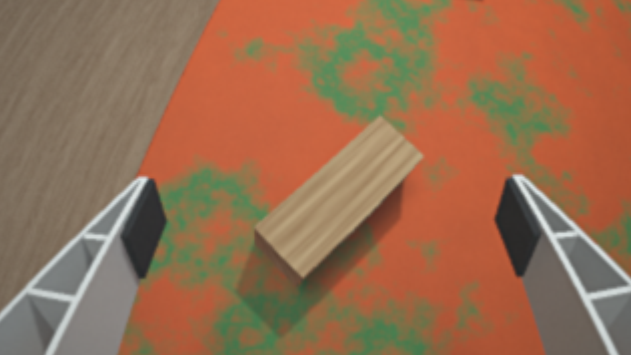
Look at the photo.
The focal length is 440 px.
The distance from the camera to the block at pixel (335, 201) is 9.9 inches.
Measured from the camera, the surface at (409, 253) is 11.3 inches away.
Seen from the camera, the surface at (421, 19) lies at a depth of 14.4 inches.
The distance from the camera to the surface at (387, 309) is 10.7 inches.
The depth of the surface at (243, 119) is 12.1 inches.
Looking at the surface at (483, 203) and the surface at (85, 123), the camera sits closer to the surface at (483, 203).
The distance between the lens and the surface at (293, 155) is 11.9 inches.
